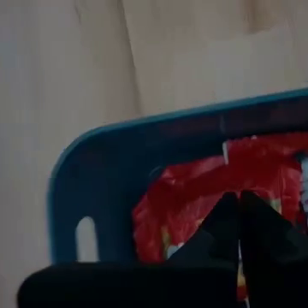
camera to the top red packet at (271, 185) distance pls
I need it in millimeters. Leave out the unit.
114
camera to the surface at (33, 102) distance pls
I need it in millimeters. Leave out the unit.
200
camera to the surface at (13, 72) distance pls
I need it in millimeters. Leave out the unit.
207
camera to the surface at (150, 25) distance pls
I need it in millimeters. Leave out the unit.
172
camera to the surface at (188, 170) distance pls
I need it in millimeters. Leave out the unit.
130
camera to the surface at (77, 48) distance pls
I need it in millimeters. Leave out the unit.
189
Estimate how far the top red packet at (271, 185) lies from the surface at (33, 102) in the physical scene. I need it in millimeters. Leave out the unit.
161
